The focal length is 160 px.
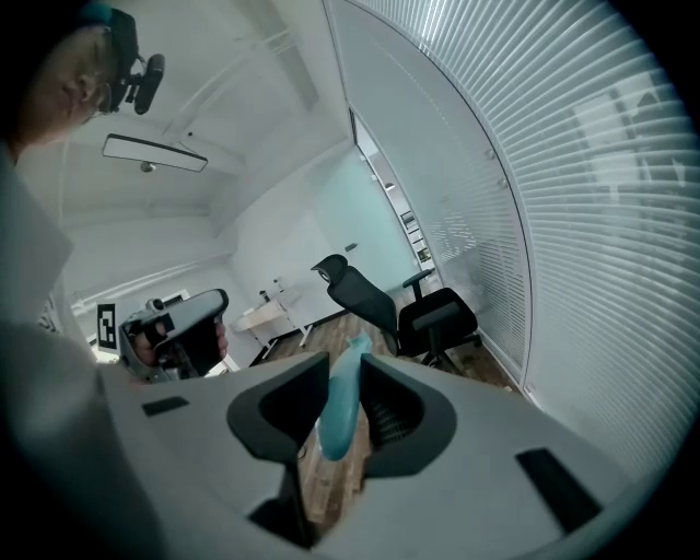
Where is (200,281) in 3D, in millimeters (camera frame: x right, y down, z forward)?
(-2656, 131, 2337)

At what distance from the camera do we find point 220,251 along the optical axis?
8.780 ft

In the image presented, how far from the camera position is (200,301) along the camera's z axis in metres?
0.145

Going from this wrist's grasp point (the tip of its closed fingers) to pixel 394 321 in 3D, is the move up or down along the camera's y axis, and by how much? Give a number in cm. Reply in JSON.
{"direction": "down", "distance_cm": 26.8}

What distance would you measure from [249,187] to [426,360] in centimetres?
361.3

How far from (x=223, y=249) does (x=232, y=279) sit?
637 mm

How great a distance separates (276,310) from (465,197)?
8.427 ft

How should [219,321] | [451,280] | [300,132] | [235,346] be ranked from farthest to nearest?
[235,346]
[300,132]
[451,280]
[219,321]

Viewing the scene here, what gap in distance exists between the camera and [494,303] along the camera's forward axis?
753 mm

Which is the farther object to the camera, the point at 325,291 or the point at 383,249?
the point at 325,291

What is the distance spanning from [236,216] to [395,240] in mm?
2960

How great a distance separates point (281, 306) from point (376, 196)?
7.268 ft

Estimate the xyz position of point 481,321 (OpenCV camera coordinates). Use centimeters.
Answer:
(96.9, 34.5, 100.0)

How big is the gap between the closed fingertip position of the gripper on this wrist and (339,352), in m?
2.092

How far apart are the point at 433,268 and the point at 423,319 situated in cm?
228.4

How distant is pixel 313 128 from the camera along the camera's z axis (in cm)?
221.1

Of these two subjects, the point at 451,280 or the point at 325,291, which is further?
the point at 325,291

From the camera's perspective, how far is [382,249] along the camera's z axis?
256.7 cm

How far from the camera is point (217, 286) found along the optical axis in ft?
8.638

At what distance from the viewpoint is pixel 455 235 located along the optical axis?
2.983 ft

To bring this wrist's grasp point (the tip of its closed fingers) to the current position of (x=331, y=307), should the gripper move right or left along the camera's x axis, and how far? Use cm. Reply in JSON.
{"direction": "left", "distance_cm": 32.2}

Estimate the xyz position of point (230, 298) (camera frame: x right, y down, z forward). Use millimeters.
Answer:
(-2347, 466, 2797)

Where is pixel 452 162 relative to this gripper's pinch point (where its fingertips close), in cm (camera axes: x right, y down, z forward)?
(46.2, -55.2, 47.5)

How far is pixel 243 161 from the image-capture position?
8.090ft

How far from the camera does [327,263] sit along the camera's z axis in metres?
1.114

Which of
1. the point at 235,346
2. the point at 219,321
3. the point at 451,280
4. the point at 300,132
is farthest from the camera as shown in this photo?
the point at 235,346

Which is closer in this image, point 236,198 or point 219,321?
point 219,321
